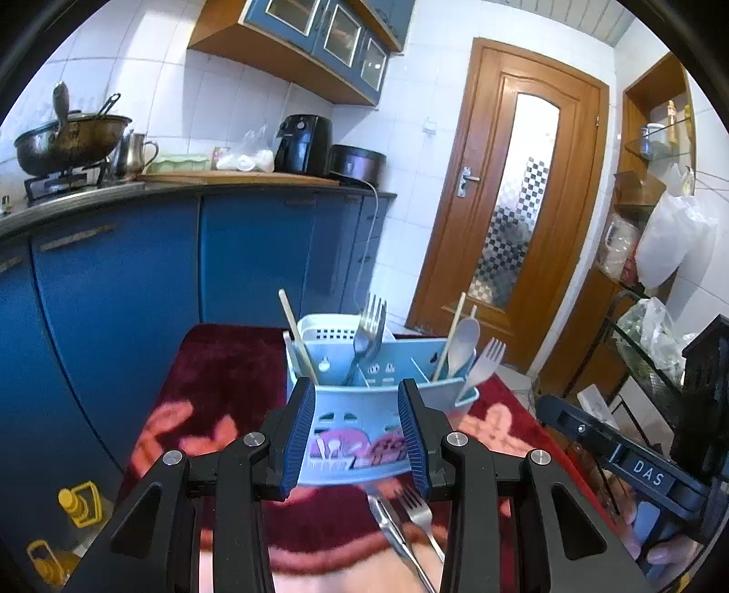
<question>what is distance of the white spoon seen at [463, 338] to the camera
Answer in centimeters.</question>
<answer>Its depth is about 28.2 centimeters.</answer>
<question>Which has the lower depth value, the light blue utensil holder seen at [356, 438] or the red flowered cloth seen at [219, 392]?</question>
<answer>The light blue utensil holder, by the look of it.</answer>
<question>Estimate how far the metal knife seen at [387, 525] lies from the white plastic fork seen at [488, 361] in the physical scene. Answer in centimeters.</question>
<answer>Roughly 20.1 centimeters in a straight line.</answer>
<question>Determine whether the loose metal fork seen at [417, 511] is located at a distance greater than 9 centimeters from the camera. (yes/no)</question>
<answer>yes</answer>
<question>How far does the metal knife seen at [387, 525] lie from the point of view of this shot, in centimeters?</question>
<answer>It's 21.0 centimeters away.</answer>
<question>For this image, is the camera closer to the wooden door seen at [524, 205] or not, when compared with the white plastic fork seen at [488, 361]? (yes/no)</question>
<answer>no</answer>
